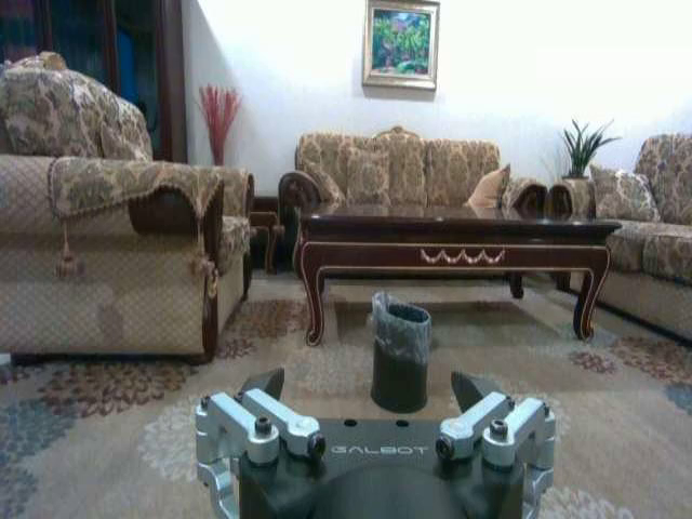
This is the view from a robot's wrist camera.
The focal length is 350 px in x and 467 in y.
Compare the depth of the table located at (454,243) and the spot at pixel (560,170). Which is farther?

spot at pixel (560,170)

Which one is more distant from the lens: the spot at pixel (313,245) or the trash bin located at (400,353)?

spot at pixel (313,245)

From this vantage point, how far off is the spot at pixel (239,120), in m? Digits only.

3.54

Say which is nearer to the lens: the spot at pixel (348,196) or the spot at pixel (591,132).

spot at pixel (348,196)

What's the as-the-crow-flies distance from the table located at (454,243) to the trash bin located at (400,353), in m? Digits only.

0.70

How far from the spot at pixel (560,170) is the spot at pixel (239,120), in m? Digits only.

3.45

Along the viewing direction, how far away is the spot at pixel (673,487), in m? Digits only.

1.02

